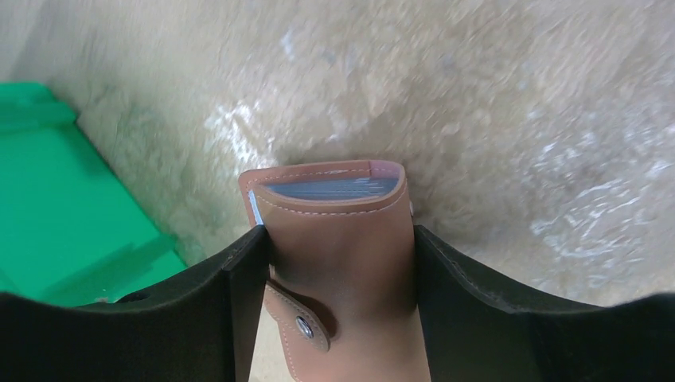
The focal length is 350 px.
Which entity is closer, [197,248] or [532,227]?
[532,227]

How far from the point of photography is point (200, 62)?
0.514 ft

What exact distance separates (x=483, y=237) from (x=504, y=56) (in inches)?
2.74

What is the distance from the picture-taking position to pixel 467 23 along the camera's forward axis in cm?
11.8

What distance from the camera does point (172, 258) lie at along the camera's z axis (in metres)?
0.200

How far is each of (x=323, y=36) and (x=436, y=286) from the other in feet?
0.334

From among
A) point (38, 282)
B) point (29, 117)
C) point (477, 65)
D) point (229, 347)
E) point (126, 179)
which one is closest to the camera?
point (229, 347)

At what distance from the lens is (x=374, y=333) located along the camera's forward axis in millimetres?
129

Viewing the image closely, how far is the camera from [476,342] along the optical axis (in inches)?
2.93

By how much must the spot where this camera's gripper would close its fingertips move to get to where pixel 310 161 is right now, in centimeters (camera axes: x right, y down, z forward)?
(-1.3, -3.1, 0.6)

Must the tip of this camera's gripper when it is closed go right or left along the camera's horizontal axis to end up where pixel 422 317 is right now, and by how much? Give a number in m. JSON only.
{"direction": "right", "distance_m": 0.030}

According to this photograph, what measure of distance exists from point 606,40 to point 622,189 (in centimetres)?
5.1

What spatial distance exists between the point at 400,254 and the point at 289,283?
0.044 m

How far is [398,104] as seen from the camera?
0.443 ft

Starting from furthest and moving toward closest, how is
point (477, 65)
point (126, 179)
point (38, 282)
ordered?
point (126, 179), point (38, 282), point (477, 65)

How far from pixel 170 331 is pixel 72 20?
19.0 centimetres

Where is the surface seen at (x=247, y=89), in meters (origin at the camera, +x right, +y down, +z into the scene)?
(-0.043, -0.048, 0.154)

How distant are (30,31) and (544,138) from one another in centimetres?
25.7

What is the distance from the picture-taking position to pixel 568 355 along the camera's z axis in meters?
0.049

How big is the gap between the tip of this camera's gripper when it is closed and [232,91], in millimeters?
80

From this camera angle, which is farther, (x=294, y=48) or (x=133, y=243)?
(x=133, y=243)

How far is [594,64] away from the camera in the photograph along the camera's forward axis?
0.111 meters

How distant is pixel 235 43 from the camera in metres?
0.148

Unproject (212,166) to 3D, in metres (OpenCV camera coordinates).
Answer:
(-0.067, -0.015, 0.175)

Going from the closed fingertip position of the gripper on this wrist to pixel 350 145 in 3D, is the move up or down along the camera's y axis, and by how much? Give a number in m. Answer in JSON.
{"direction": "up", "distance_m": 0.037}

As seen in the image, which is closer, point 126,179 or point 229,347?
point 229,347

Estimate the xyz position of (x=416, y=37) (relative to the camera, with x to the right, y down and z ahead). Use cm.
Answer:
(2.6, -5.8, 12.5)
